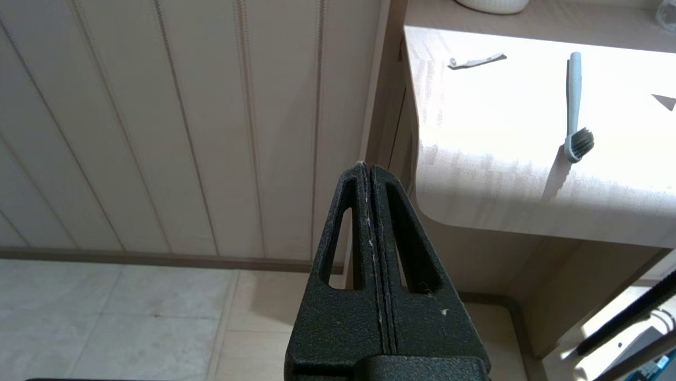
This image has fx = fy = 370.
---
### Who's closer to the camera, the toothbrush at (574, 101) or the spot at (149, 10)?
the toothbrush at (574, 101)

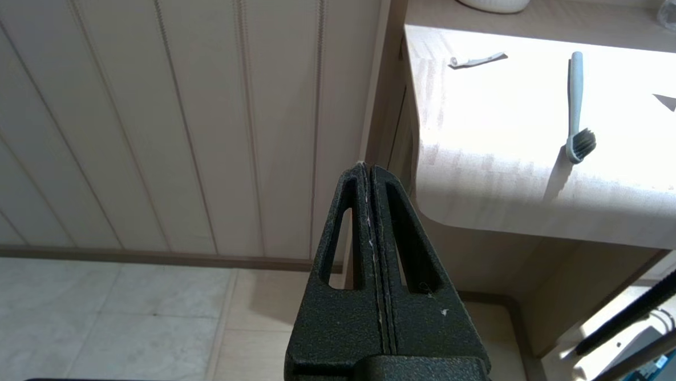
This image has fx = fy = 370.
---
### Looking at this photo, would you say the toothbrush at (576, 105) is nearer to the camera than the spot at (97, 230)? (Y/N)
Y

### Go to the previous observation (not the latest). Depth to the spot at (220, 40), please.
approximately 61.1 cm

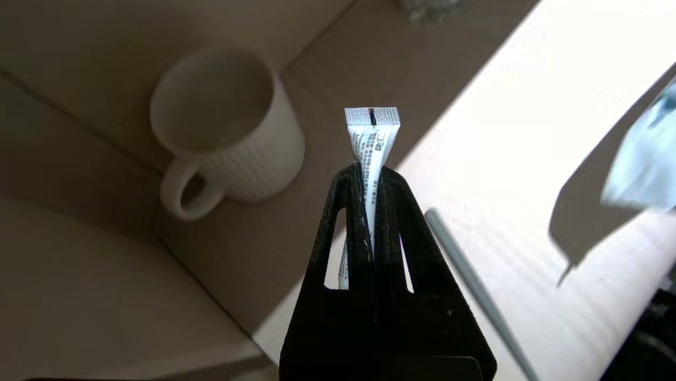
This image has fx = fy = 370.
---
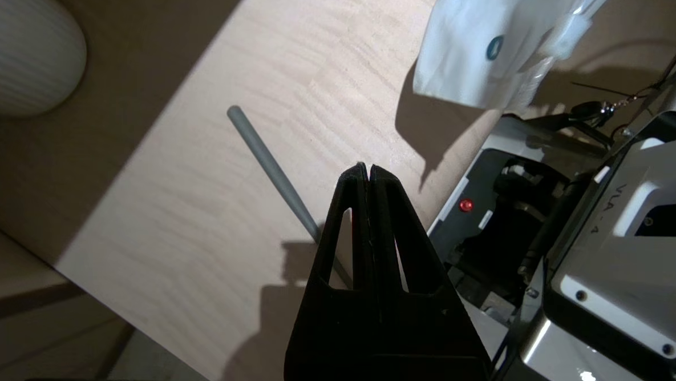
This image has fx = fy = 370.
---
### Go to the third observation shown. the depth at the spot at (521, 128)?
approximately 29.9 cm

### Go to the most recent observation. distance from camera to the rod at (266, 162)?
approximately 26.5 cm

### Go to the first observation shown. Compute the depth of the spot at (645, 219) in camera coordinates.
approximately 30.8 cm

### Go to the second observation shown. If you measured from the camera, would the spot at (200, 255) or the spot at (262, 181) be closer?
the spot at (262, 181)

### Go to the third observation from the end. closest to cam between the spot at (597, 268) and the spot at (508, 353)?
the spot at (597, 268)

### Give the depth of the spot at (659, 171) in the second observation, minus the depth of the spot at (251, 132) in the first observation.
-45.8 cm

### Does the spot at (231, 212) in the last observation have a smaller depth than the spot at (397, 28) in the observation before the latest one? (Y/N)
Y

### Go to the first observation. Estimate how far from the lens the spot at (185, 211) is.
approximately 95.9 cm

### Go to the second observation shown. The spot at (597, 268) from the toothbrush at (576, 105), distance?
approximately 74.3 cm

